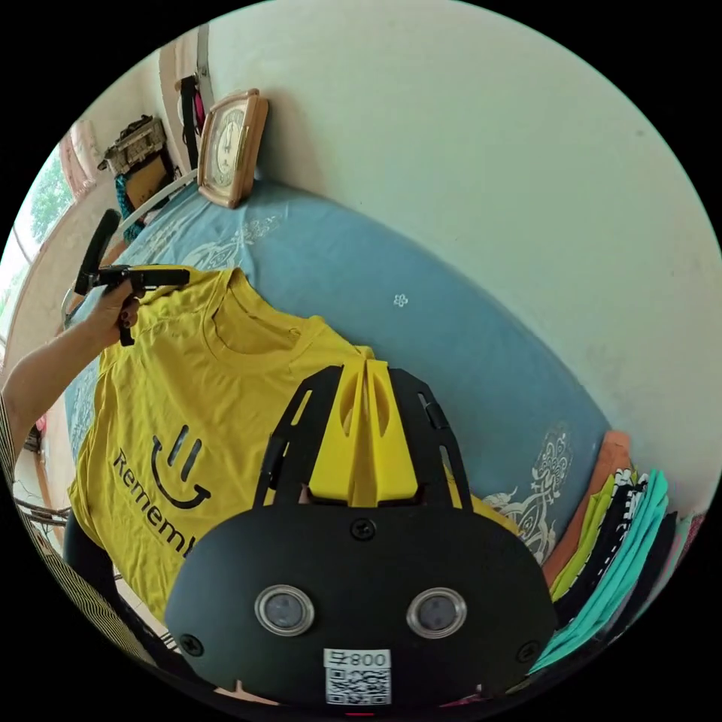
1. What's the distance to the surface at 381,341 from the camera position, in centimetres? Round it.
32 centimetres
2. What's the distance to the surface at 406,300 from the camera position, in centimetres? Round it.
34 centimetres
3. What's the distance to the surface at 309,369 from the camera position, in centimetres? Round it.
29 centimetres
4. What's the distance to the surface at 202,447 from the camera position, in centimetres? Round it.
25 centimetres
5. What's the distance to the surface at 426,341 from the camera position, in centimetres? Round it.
32 centimetres
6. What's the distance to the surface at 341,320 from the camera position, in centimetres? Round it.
32 centimetres
